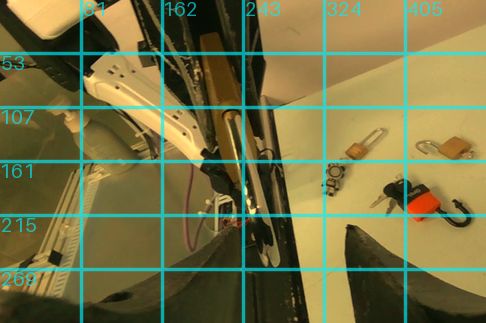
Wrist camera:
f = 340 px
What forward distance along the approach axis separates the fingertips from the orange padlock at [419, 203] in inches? 8.1 inches
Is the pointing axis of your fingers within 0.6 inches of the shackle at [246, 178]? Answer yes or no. no
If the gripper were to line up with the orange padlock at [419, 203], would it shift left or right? right
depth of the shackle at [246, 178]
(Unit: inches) 4.9 inches
